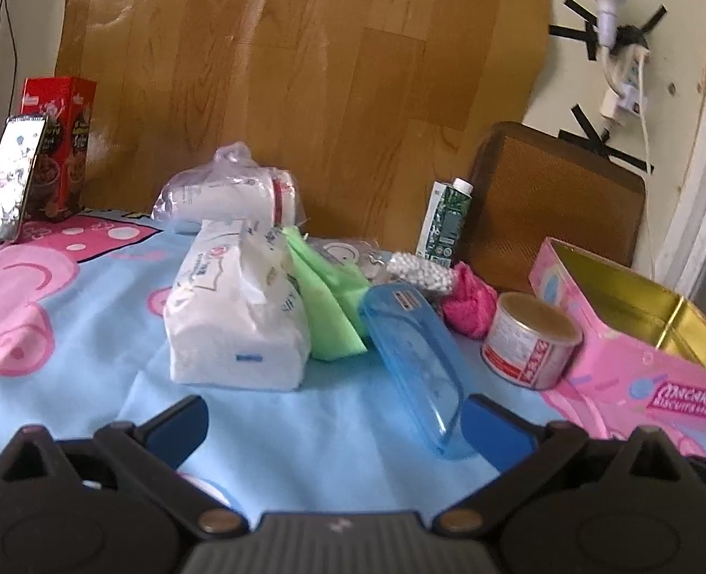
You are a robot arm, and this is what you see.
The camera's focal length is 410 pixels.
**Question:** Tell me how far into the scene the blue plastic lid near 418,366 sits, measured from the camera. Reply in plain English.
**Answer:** I'd estimate 270 mm.

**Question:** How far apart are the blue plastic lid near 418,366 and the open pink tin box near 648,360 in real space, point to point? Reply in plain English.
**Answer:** approx 235 mm

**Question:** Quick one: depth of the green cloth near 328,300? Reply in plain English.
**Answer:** 301 mm, roughly.

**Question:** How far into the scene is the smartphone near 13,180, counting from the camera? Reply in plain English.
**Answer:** About 350 mm from the camera.

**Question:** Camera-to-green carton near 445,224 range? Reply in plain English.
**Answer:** Approximately 554 mm.

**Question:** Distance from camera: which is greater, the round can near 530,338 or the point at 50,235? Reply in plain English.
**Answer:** The point at 50,235 is farther.

